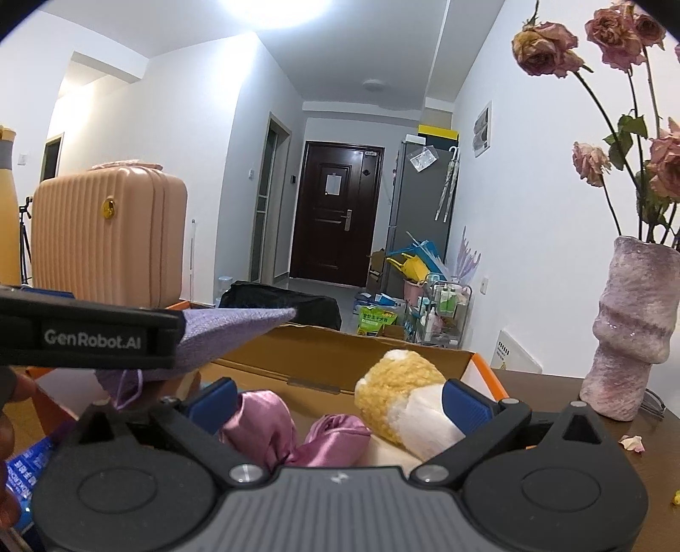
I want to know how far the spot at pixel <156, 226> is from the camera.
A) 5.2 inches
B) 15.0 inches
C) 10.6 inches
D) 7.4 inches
B
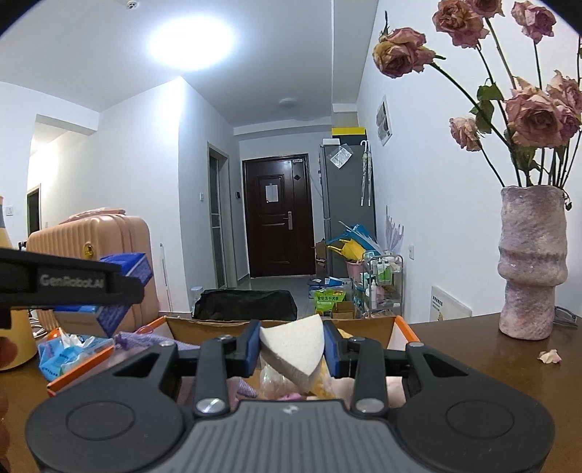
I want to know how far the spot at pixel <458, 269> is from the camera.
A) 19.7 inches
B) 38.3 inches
B
